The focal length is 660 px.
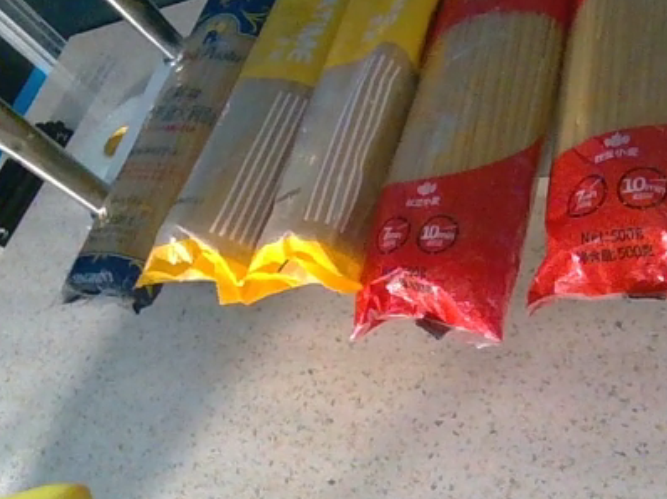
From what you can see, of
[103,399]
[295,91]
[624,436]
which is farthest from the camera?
[103,399]

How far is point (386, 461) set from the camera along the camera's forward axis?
360 millimetres

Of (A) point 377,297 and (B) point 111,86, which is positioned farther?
(B) point 111,86

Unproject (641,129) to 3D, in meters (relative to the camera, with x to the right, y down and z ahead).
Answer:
(0.131, -0.051, 0.269)

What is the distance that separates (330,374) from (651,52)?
253 millimetres

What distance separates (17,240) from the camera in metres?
0.691

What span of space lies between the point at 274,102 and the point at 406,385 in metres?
0.193

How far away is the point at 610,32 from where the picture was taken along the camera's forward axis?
1.028 ft

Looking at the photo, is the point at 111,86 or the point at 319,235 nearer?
the point at 319,235

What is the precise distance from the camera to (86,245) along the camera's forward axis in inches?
17.68

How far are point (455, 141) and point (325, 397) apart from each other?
0.176 meters

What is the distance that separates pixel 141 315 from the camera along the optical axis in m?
0.531

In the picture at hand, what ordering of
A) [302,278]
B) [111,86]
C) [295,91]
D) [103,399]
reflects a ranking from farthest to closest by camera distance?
1. [111,86]
2. [103,399]
3. [295,91]
4. [302,278]

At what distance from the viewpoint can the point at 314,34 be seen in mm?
442

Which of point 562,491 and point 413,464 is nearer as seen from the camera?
point 562,491

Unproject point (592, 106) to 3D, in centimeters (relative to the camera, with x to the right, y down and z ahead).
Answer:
(11.9, -6.6, 29.5)

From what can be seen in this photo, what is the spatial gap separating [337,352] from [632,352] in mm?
178

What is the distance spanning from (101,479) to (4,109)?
0.837 feet

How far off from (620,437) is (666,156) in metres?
0.137

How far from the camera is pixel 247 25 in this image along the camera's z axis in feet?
1.648

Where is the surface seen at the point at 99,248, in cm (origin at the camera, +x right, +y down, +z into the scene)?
(-14.9, 0.0, 43.5)

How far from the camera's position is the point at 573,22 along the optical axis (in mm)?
341

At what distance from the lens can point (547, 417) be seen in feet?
1.072
